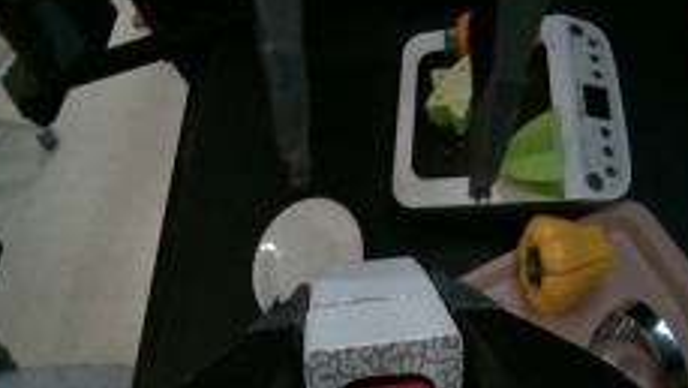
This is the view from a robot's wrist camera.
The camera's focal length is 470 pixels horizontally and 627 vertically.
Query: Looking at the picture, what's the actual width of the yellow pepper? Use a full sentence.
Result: Width-wise, the yellow pepper comes in at 0.062 metres.
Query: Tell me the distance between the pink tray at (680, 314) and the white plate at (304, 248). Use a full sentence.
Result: A straight line from the pink tray to the white plate would be 0.294 metres long.
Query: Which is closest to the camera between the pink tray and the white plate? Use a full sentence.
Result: Between the pink tray and the white plate, the one closer to the camera is the pink tray.
